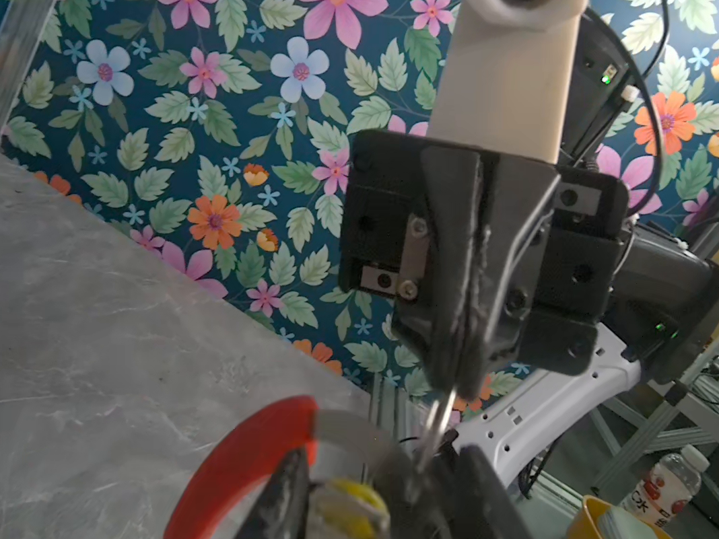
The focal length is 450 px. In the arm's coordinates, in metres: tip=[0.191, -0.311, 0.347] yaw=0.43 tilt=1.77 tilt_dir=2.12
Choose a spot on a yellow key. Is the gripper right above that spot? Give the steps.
Yellow key: at (352, 504)
Where the gripper would land: (381, 475)
Error right in the picture ≈ -0.008 m
Error up in the picture ≈ -0.014 m
Picture right, in the arm's axes = (cos(yaw), sin(yaw)) = (cos(0.43), sin(0.43)) = (0.909, 0.417)
Picture up, in the arm's axes = (-sin(yaw), cos(yaw)) = (-0.417, 0.909)
Move = error right × picture right + error up × picture up = -0.008 × (0.909, 0.417) + (-0.014) × (-0.417, 0.909) = (-0.001, -0.016) m
New position = tip + move = (0.191, -0.311) + (-0.001, -0.016) = (0.190, -0.327) m
Length of the move = √((-0.001)² + (-0.016)²) = 0.016 m
Lined up (within 0.02 m)? 0.016 < 0.02, so yes
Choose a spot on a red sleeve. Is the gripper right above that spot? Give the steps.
Red sleeve: at (241, 477)
Where the gripper would land: (381, 475)
Error right in the picture ≈ -0.022 m
Error up in the picture ≈ 0.014 m
Picture right, in the arm's axes = (cos(yaw), sin(yaw)) = (cos(0.43), sin(0.43)) = (0.909, 0.417)
Picture up, in the arm's axes = (-sin(yaw), cos(yaw)) = (-0.417, 0.909)
Move = error right × picture right + error up × picture up = -0.022 × (0.909, 0.417) + 0.014 × (-0.417, 0.909) = (-0.026, 0.004) m
New position = tip + move = (0.191, -0.311) + (-0.026, 0.004) = (0.165, -0.307) m
Length of the move = √((-0.026)² + 0.004²) = 0.026 m
Lined up (within 0.02 m)? 0.026 ≥ 0.02, so no
